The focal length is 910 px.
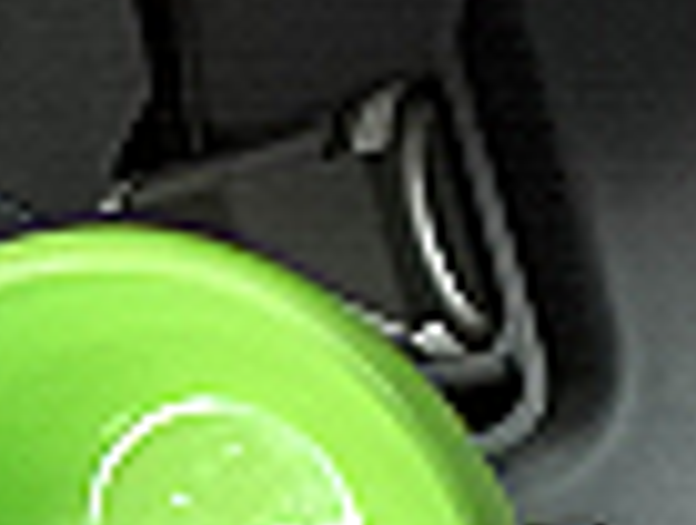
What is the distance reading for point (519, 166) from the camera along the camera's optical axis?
406 millimetres

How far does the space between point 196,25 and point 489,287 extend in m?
0.272

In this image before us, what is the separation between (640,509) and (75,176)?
1.215 ft

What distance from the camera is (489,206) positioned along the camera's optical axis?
0.379 meters

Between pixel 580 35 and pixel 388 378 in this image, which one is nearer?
pixel 388 378

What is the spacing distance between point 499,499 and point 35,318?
0.275 ft

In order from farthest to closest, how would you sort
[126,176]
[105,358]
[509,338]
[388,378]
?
[126,176]
[509,338]
[105,358]
[388,378]

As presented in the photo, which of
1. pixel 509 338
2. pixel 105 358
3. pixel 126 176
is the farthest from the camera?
pixel 126 176

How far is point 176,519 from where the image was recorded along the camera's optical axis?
7.08 inches

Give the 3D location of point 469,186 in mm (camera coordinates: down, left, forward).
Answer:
(-32, -51, 384)

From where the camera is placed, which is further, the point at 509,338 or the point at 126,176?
the point at 126,176

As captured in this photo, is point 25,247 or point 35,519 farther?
point 35,519

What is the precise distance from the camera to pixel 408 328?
36.1cm

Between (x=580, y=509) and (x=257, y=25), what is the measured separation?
317 millimetres

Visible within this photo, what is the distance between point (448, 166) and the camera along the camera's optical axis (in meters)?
0.380

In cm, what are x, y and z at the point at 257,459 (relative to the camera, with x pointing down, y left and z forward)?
(3.8, 1.7, 17.5)

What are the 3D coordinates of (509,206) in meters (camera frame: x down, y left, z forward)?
(-0.024, -0.069, 0.390)

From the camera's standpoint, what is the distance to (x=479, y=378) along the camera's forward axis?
40.3cm

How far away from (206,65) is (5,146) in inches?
5.80

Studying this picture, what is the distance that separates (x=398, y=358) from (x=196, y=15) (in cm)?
44.8

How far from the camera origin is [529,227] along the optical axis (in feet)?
1.326

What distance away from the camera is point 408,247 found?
35.6cm

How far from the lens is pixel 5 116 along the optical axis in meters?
0.584
